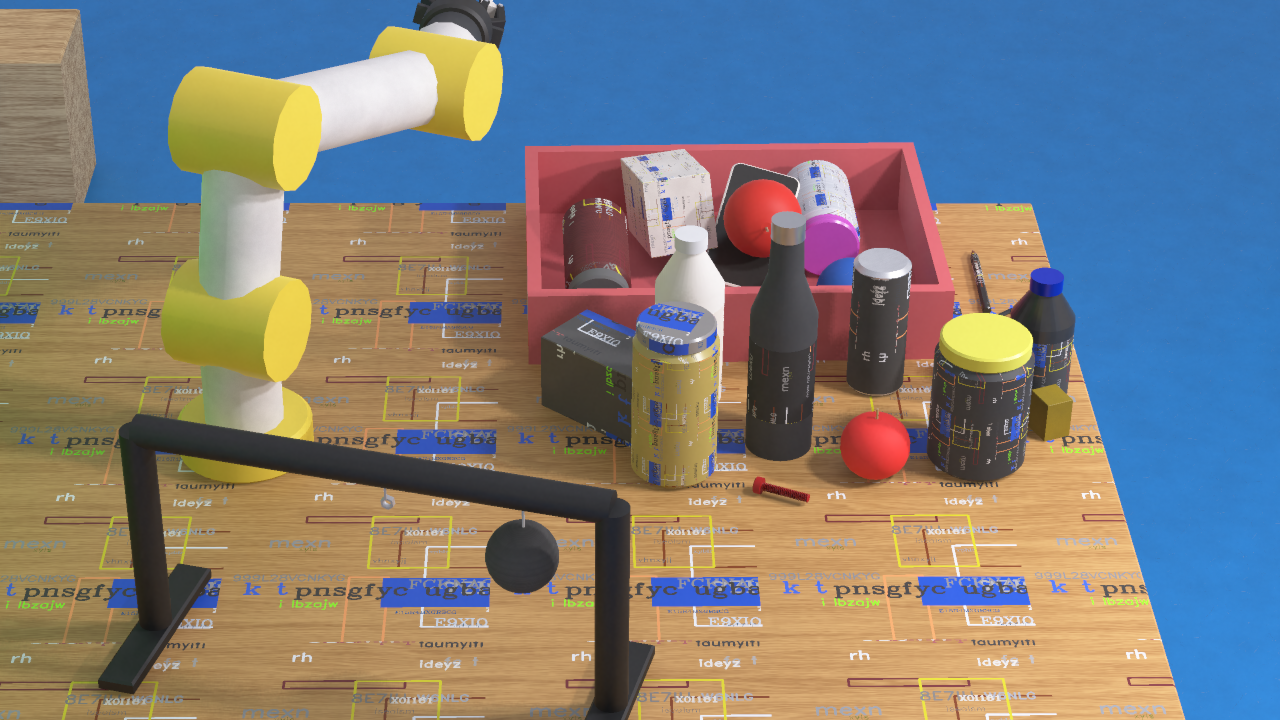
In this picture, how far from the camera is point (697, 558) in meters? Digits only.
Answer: 2.3
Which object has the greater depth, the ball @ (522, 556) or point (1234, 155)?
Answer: point (1234, 155)
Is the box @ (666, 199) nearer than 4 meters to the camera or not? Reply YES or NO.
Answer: YES
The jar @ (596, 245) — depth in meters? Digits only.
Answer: 2.6
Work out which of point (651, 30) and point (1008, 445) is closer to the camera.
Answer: point (1008, 445)
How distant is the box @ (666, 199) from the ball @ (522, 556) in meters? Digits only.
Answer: 0.7
